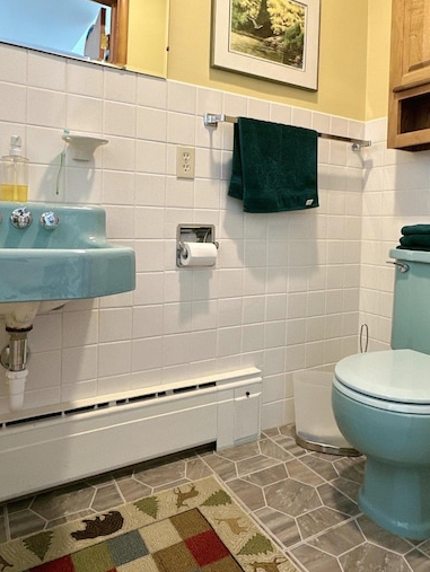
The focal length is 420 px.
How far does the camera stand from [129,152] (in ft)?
4.45

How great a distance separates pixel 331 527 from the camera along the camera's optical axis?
128 cm

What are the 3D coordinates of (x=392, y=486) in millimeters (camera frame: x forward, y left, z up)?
(1276, -502, -555)

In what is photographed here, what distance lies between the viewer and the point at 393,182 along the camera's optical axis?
1799 mm

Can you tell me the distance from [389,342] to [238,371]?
708mm

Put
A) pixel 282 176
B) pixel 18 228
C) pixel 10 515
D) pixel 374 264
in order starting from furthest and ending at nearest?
pixel 374 264 → pixel 282 176 → pixel 10 515 → pixel 18 228

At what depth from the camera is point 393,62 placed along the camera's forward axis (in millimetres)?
1545

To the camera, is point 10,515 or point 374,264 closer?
point 10,515

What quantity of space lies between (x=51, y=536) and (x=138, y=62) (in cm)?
145

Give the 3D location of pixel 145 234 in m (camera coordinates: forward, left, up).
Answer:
(1.43, 0.24, 0.19)

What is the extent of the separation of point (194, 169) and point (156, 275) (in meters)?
0.41

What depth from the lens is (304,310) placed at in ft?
6.06

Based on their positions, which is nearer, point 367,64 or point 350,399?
point 350,399

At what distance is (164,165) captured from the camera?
143 centimetres

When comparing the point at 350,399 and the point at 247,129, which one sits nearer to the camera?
the point at 350,399

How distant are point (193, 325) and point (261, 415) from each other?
0.50m

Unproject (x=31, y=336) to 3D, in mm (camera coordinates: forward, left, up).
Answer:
(1320, 567, -146)

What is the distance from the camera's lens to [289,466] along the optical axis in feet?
5.16

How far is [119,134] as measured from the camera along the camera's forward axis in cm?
133

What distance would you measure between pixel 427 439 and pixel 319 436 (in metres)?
0.66

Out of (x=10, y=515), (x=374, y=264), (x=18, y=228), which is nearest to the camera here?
(x=18, y=228)

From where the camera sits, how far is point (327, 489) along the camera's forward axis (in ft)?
4.76

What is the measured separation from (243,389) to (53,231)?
36.9 inches
